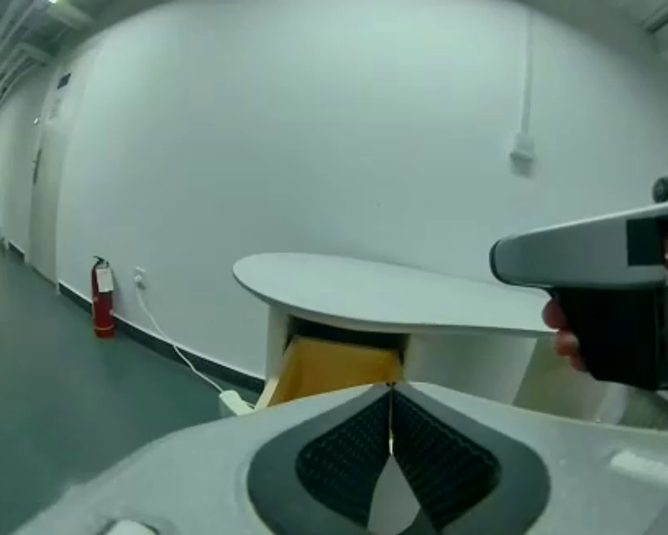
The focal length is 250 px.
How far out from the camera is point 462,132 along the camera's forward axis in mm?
793

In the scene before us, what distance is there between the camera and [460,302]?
497 mm

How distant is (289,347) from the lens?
0.500m

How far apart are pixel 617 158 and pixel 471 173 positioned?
776 millimetres

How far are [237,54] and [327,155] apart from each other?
0.748 m

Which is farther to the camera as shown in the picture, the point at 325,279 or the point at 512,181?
the point at 512,181

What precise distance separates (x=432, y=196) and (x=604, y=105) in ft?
3.294

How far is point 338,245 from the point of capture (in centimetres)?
98.1

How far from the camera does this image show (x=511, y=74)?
0.693 metres

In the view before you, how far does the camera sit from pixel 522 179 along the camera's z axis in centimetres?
75.2

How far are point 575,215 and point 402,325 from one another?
3.286ft

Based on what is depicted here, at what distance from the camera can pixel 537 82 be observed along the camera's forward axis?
66.4cm

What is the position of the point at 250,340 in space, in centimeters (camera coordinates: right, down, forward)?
(-40.0, 33.9, 116.5)

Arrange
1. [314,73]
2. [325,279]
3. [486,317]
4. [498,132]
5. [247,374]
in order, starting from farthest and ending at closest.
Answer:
[247,374]
[314,73]
[498,132]
[325,279]
[486,317]

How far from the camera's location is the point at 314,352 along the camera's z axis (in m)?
0.519

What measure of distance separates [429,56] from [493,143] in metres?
0.461

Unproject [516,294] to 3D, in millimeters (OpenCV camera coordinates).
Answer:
(622, 99, 701)

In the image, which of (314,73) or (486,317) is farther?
(314,73)

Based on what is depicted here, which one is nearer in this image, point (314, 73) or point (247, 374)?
point (314, 73)

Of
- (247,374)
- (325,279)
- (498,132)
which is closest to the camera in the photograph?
(325,279)

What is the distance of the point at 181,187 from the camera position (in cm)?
114.7

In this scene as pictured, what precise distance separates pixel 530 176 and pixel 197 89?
62.99 inches

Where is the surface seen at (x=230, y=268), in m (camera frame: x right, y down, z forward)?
(-0.468, 0.004, 1.130)
